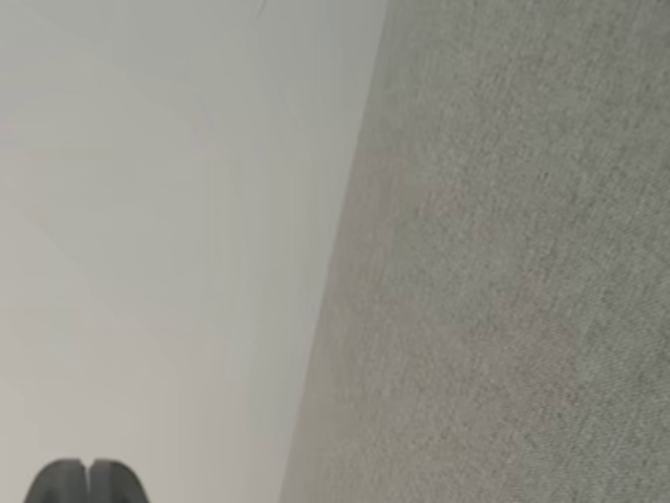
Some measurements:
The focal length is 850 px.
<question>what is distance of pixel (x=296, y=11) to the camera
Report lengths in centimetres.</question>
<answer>~54 centimetres</answer>
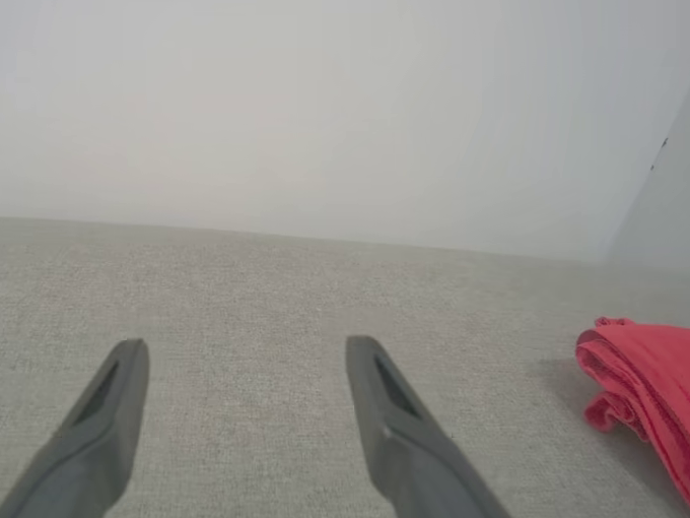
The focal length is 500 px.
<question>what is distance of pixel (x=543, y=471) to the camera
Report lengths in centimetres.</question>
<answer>~28 centimetres</answer>
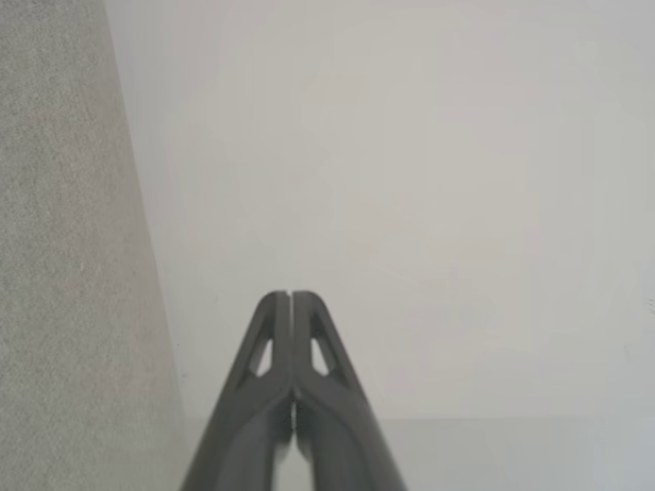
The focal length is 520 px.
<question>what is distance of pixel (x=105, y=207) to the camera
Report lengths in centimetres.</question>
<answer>~35 centimetres</answer>
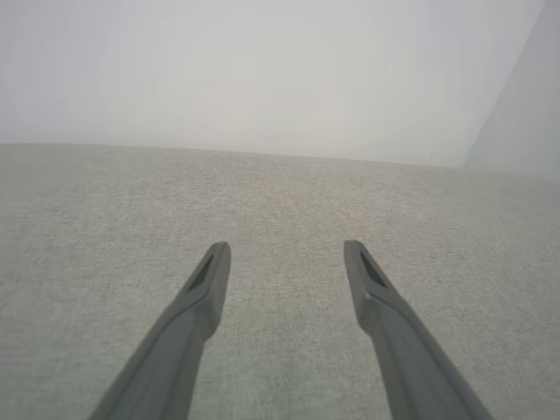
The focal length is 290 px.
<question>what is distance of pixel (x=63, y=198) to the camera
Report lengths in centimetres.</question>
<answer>~26 centimetres</answer>
